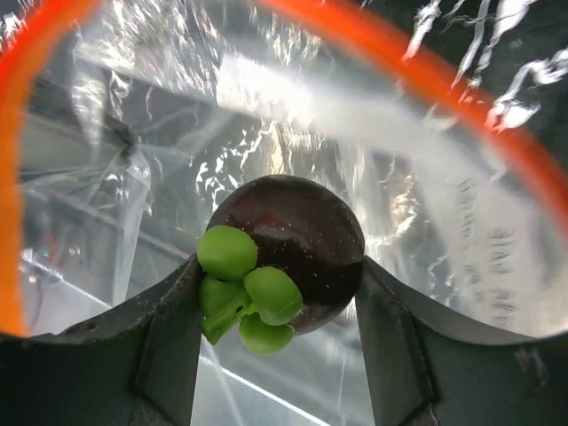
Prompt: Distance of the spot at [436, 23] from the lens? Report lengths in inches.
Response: 8.8 in.

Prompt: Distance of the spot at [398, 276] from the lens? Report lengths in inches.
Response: 11.8 in.

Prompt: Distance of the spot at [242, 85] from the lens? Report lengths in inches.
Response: 11.3 in.

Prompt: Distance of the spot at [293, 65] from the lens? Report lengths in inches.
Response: 10.5 in.

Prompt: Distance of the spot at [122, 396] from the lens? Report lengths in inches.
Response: 2.7 in.

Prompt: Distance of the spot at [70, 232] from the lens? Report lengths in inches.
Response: 17.4 in.

